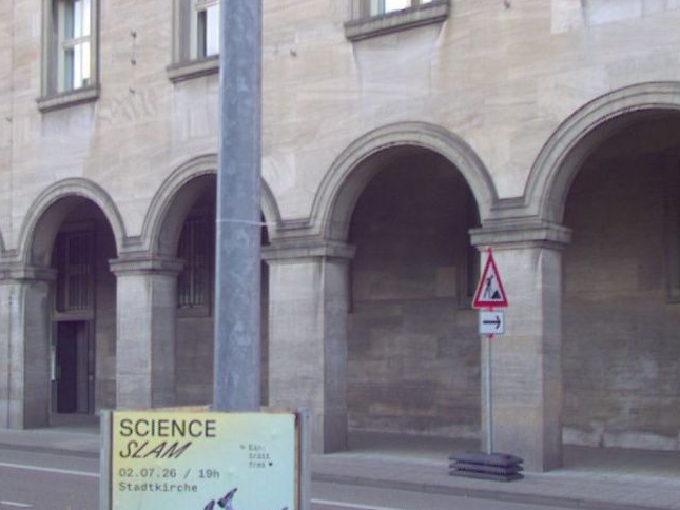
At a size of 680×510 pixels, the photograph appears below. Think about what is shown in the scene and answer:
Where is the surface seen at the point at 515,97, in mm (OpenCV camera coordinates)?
(2373, -2117, 15413)

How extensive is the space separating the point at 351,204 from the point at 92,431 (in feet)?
25.2

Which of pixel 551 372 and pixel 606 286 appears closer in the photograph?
pixel 551 372

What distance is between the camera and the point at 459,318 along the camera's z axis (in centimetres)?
1939

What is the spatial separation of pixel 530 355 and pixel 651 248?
3859mm

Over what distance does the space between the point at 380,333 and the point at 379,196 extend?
100 inches

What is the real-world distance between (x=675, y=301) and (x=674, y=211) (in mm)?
1394

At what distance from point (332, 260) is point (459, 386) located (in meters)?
3.86

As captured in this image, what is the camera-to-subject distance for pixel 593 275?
717 inches

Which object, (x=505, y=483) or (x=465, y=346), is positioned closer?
(x=505, y=483)

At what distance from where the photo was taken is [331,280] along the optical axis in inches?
675

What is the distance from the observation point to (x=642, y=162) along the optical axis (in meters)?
17.9

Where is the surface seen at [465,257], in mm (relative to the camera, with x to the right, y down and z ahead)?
(2176, 66, 19488)

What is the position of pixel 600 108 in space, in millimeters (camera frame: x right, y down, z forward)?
(3361, -1864, 14706)

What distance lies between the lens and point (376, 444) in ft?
61.3

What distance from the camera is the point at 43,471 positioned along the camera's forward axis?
588 inches

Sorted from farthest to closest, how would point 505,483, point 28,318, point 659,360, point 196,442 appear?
point 28,318 > point 196,442 > point 659,360 > point 505,483

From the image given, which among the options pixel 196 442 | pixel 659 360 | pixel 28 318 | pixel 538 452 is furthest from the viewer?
pixel 28 318

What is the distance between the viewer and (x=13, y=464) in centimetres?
1610

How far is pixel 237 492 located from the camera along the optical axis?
1297 cm

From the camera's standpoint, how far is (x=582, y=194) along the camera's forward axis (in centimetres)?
1838

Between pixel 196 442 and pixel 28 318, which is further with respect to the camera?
pixel 28 318

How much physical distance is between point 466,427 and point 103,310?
963cm
